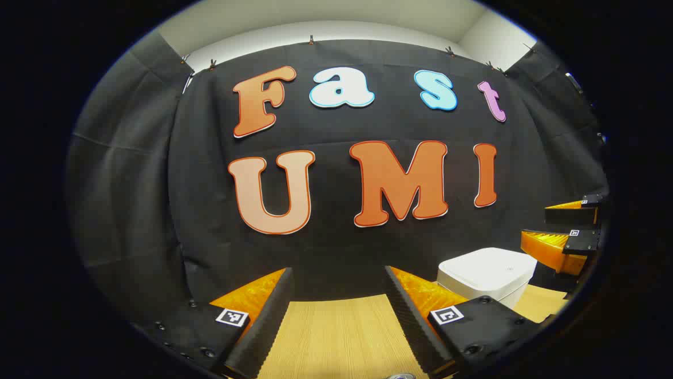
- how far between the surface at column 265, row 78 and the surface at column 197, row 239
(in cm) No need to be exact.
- The real-world distance between the surface at column 265, row 78 and the surface at column 197, row 239 is approximately 74 cm.
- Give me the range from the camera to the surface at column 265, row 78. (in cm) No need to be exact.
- The camera sees the surface at column 265, row 78 at a depth of 54 cm.
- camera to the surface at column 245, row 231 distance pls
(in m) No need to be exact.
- Measured from the camera, the surface at column 245, row 231 is 0.54 m away.
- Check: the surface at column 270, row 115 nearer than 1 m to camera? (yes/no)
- Yes
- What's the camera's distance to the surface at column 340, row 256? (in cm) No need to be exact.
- The surface at column 340, row 256 lies at roughly 55 cm from the camera.
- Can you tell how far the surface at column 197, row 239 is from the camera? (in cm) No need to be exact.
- The range from the camera to the surface at column 197, row 239 is 51 cm.
